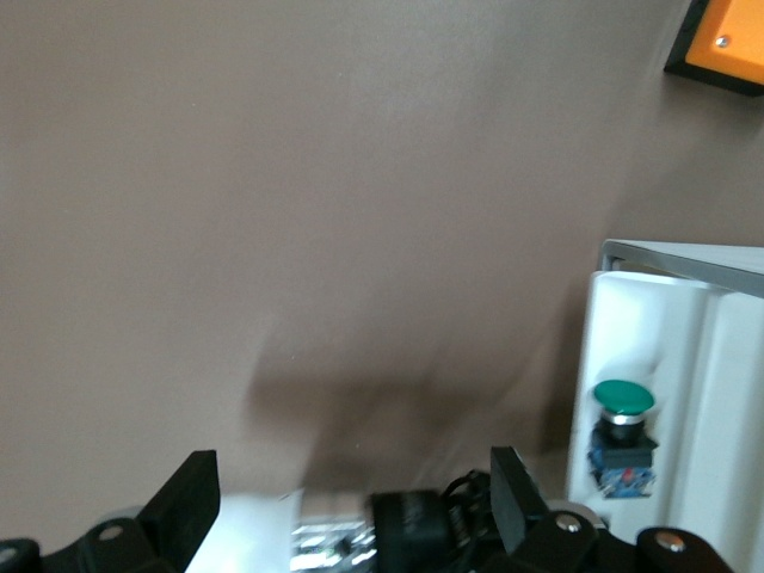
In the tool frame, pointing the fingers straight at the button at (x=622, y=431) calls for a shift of 19 cm to the right and 7 cm down.
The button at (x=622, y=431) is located 26 cm from the end effector's fingertips.
